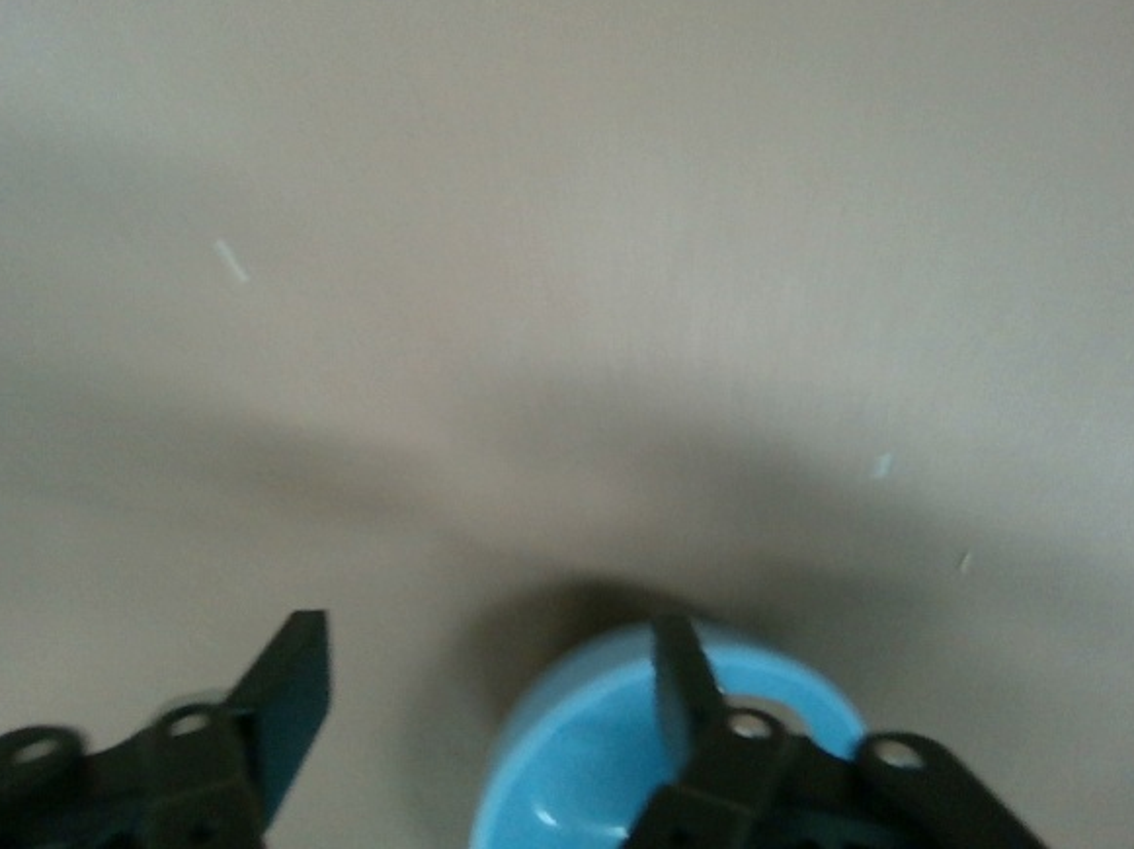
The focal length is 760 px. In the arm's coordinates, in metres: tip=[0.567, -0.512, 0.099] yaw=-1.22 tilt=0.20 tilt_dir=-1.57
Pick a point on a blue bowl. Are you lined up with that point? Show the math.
Blue bowl: at (590, 781)
Going straight down, the gripper lands at: (454, 529)
Error right in the picture ~ 0.039 m
Error up in the picture ~ -0.078 m
Picture right, in the arm's axes = (cos(yaw), sin(yaw)) = (cos(-1.22), sin(-1.22)) = (0.344, -0.939)
Picture up, in the arm's axes = (-sin(yaw), cos(yaw)) = (0.939, 0.344)
Move = error right * picture right + error up * picture up = 0.039 * (0.344, -0.939) + (-0.078) * (0.939, 0.344) = (-0.060, -0.063) m
Target = tip + move = (0.567, -0.512) + (-0.060, -0.063) = (0.507, -0.575) m
Length of the move = sqrt((-0.060)**2 + (-0.063)**2) = 0.087 m
Lined up (within 0.02 m)? 0.087 >= 0.02, so no
